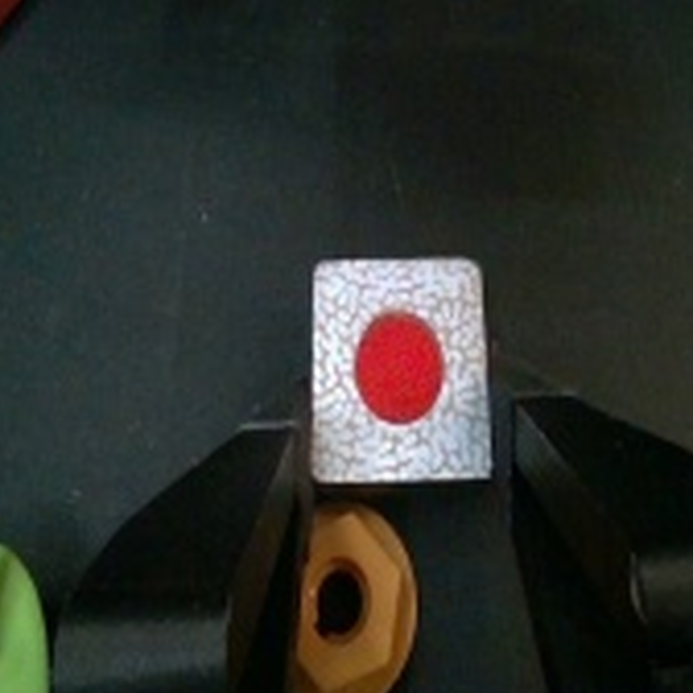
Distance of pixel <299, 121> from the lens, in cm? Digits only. 15.7
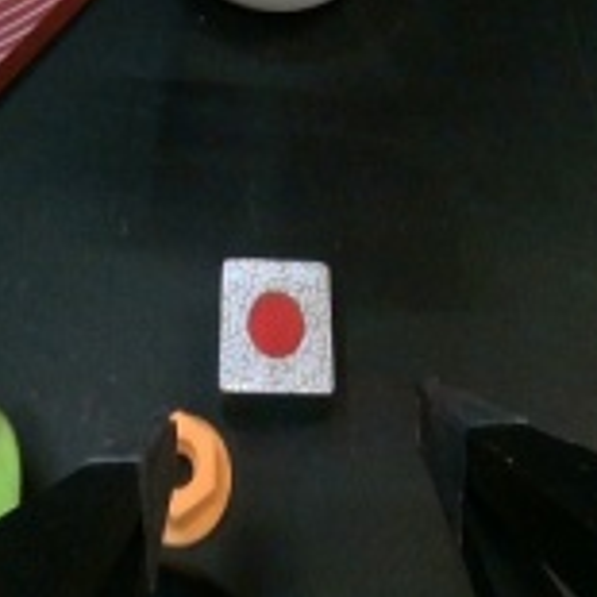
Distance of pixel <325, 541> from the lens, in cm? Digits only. 18.5
